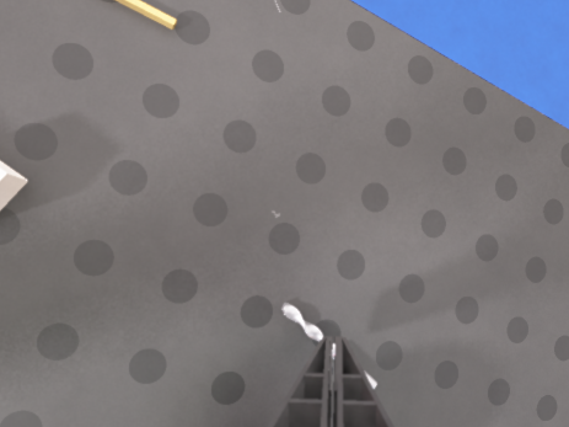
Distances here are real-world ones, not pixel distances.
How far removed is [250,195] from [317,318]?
6.2 cm

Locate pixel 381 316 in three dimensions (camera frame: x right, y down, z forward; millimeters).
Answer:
(45, 48, 198)

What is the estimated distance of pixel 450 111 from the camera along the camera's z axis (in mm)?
212

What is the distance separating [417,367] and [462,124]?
121 millimetres

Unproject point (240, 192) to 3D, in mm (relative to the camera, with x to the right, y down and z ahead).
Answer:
(-18, -9, 187)

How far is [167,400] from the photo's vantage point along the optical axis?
17.7 centimetres

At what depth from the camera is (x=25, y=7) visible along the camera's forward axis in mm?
174

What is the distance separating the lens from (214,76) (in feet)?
0.62

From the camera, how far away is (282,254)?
19.0 centimetres

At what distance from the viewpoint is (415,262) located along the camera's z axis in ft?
0.67

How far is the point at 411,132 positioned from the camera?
207 mm

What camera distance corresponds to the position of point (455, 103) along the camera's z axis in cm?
21.3

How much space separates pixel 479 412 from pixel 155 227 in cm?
17.9

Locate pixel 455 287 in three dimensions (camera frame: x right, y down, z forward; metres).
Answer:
(0.085, 0.037, 0.208)

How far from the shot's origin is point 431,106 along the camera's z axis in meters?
0.21
